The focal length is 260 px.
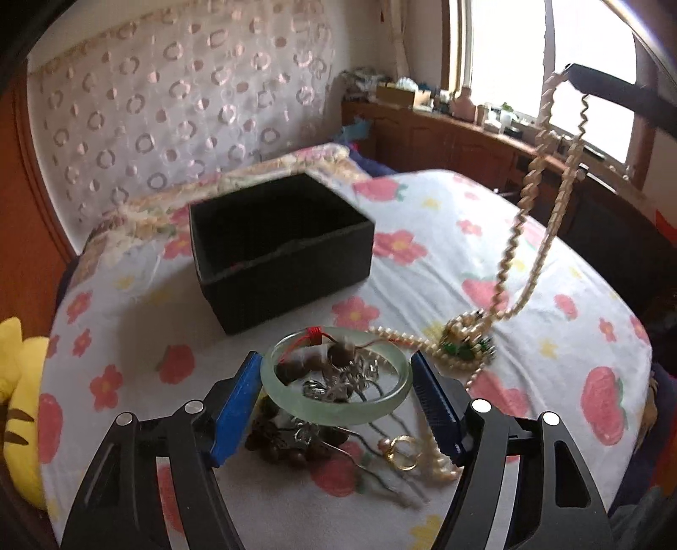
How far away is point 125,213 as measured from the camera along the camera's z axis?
831 mm

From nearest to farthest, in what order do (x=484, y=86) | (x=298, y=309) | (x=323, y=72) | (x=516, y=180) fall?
(x=298, y=309)
(x=516, y=180)
(x=484, y=86)
(x=323, y=72)

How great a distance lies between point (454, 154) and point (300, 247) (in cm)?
145.8

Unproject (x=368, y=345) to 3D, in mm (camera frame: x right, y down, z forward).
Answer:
(15, 29, 129)

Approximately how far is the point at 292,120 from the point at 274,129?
153mm

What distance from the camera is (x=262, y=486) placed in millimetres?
109

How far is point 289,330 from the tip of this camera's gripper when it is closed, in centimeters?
6.5

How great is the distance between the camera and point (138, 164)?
1.277 meters

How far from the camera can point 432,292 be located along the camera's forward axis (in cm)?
20.9

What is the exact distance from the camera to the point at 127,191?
1.335m

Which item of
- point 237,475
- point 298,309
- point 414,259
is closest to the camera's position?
point 237,475

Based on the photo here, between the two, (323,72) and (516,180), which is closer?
(516,180)

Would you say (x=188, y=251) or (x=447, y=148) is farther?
(x=447, y=148)

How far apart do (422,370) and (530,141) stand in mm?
1692

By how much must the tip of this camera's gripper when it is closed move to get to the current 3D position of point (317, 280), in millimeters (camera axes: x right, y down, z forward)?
(-14, -40, 59)

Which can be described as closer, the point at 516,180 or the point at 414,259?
the point at 414,259

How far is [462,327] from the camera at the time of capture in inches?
6.96

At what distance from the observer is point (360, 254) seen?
0.196 metres

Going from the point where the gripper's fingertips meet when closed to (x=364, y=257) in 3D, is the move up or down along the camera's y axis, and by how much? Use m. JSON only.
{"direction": "up", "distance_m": 0.058}

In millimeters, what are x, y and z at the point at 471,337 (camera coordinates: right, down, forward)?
(94, 35, 165)

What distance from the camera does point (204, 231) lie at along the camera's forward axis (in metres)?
0.226

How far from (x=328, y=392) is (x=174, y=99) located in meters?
2.005

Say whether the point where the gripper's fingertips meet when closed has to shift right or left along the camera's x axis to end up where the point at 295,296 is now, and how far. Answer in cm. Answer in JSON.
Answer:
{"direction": "left", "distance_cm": 3.0}

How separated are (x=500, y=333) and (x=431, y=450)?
0.361 ft

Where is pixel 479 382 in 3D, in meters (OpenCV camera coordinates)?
(0.096, 0.064, 0.150)

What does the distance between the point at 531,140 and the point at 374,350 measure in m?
1.683

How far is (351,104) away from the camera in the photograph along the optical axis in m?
1.713
